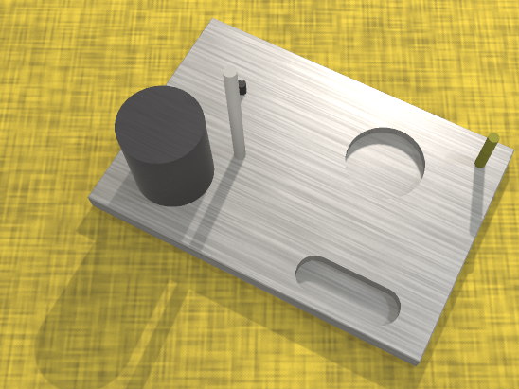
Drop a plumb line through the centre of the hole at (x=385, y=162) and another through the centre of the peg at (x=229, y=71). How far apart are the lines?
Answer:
about 0.068 m
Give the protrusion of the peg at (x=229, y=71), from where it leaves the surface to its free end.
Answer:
about 0.067 m
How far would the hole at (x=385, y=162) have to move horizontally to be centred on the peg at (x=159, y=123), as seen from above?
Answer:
about 0.098 m
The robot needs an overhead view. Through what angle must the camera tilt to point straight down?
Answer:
about 25 deg
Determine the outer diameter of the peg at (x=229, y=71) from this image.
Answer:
about 0.006 m
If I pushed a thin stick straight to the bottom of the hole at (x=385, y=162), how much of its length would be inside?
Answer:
about 0.005 m
